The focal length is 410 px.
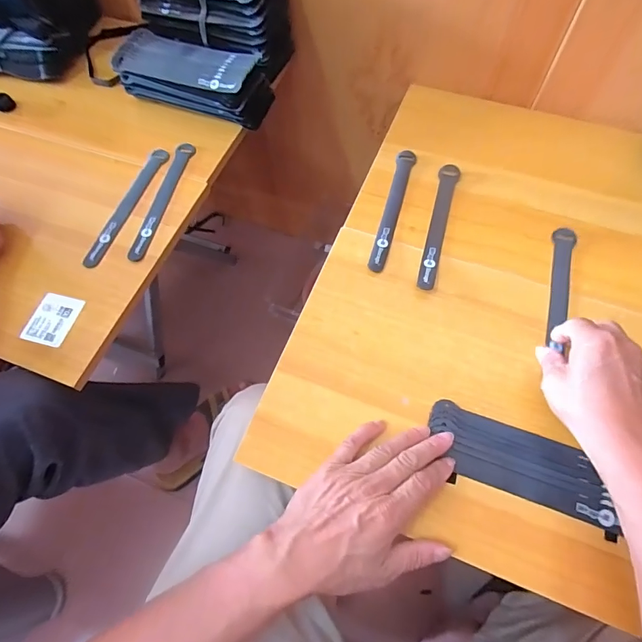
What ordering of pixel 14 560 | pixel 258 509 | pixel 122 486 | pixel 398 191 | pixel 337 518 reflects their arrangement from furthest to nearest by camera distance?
pixel 122 486
pixel 14 560
pixel 398 191
pixel 258 509
pixel 337 518

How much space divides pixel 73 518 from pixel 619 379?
130.8 centimetres

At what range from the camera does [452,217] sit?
0.508 m

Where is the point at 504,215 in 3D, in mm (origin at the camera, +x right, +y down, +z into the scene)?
(228, -131, 506)

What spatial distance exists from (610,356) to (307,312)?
0.279 meters

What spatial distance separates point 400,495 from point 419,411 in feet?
0.301

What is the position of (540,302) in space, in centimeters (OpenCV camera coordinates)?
(24.3, -2.0, 45.1)

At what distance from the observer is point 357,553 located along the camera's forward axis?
315mm

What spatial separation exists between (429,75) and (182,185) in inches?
15.76

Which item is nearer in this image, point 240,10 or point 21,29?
point 240,10

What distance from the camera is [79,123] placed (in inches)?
25.01

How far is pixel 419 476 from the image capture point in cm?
34.5

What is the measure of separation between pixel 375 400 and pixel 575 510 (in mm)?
196

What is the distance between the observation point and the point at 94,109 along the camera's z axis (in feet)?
2.102

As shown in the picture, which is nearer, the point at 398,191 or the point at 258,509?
the point at 258,509

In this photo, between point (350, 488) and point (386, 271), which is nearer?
point (350, 488)

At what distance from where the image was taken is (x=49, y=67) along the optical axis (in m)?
0.639

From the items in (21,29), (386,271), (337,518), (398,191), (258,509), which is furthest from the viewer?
(21,29)

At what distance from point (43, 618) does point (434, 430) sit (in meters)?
0.805

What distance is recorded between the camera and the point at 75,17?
66.0 centimetres

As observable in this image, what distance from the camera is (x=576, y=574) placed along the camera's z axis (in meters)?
0.333

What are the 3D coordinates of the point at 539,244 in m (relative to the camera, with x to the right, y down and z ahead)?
(0.261, -0.091, 0.485)

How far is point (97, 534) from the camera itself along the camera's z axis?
45.37 inches
